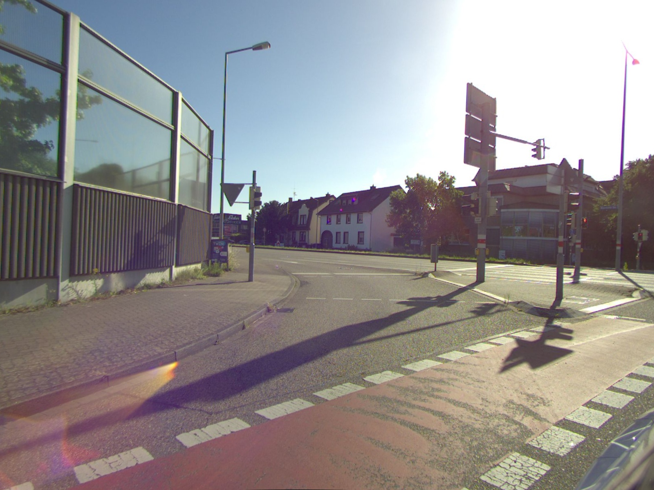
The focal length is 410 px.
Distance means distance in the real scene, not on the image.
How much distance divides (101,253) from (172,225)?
9.32ft

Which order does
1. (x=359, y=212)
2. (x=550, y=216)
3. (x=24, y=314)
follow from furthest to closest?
(x=359, y=212) > (x=550, y=216) > (x=24, y=314)

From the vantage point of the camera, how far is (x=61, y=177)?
24.1 ft

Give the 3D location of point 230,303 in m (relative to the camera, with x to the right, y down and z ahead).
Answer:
(-2.01, 1.17, 8.36)

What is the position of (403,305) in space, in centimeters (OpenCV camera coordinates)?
(171, 132, 933)

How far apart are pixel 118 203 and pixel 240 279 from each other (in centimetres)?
484

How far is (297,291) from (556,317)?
610cm

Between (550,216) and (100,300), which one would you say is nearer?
(100,300)

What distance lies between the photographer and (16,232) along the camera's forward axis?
257 inches

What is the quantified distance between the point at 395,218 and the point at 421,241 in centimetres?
701

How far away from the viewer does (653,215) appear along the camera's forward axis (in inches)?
1770

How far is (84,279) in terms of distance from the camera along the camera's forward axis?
7949mm

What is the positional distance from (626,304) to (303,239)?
226 feet

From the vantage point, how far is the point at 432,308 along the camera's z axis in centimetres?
887

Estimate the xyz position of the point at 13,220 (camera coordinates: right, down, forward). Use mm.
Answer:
(-5302, -393, 6488)

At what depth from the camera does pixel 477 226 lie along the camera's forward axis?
54.8m

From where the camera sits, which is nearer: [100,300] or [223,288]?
[100,300]

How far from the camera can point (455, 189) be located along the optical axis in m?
53.4

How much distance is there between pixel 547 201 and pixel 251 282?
49.4 m

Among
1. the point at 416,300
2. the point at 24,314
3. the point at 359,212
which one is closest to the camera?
the point at 24,314

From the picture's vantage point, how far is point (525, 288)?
12.7m

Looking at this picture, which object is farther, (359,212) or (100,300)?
(359,212)

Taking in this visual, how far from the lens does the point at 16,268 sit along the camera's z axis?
653 cm
